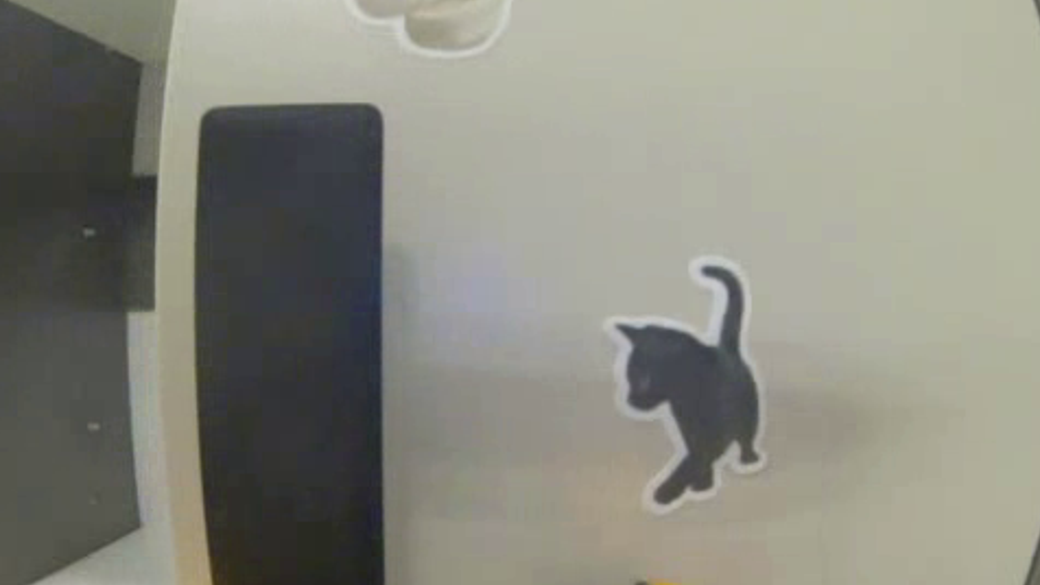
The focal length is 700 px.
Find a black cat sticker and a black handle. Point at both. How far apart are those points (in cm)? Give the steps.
Black cat sticker: pixel (684, 374), depth ≈ 14.5 cm
Black handle: pixel (287, 156), depth ≈ 11.0 cm
Offset in the image plane ≈ 9.0 cm
Depth offset = 14.5 − 11.0 = 3.5 cm
Distance = √(offset in the image plane² + depth offset²) = √(9.0² + 3.5²) = 9.7 cm
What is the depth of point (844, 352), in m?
0.14
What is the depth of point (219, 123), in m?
0.11
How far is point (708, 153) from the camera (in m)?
0.14
